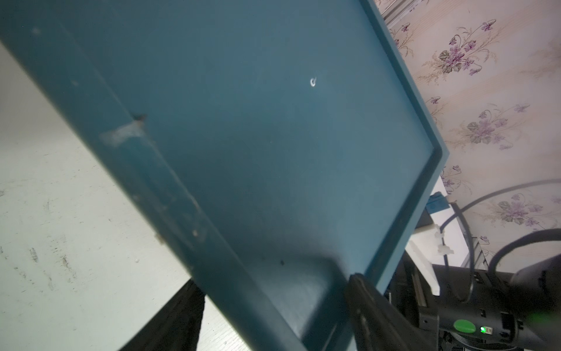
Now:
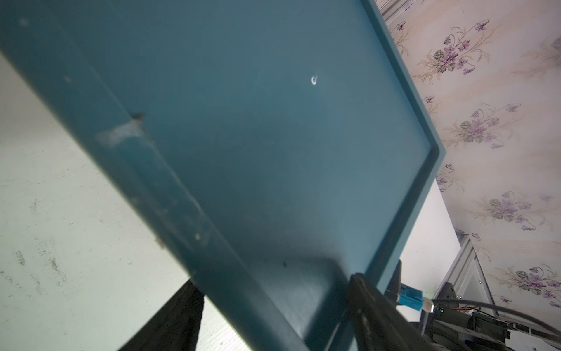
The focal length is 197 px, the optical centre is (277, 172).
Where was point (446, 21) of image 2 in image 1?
[451, 22]
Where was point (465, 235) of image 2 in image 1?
[474, 238]
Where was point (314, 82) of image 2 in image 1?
[313, 84]
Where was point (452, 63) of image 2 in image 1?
[458, 64]
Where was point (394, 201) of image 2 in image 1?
[396, 201]
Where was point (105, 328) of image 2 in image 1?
[113, 324]
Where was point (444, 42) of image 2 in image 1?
[450, 42]
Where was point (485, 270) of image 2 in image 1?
hidden
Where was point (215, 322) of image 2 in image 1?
[219, 321]
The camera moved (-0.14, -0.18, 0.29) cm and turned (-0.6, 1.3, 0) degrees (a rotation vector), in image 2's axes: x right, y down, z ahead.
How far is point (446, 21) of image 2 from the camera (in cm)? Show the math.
In image 1: (451, 22)
Lens distortion: small, but non-square pixels can throw off triangulation
Depth by eye ≈ 55.8 cm
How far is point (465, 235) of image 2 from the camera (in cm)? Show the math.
In image 1: (474, 238)
Lens distortion: small
Corrected for the turn = (474, 238) rotated by (0.6, -1.3, 0) degrees = (465, 234)
Shift in y = 234 - 235 = -1 px, too small to triangulate
Depth by eye ≈ 65.3 cm
